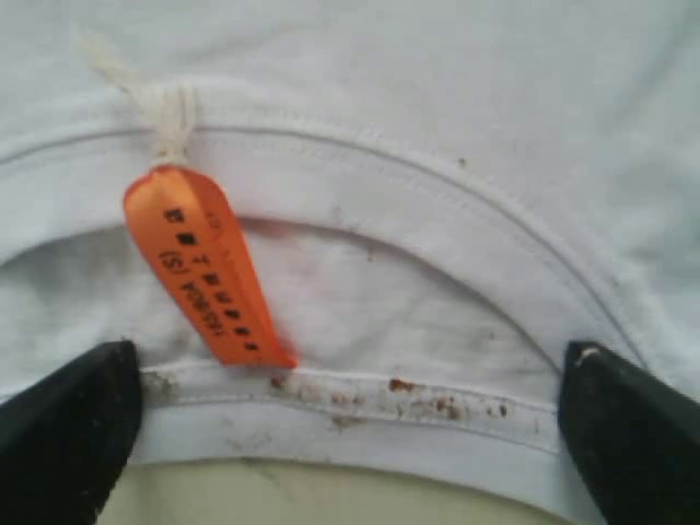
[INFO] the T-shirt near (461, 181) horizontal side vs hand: right
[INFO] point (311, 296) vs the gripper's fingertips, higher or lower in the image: higher
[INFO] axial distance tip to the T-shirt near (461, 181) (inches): 0.3
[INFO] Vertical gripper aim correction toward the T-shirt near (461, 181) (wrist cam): up
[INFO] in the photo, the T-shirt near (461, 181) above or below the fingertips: above
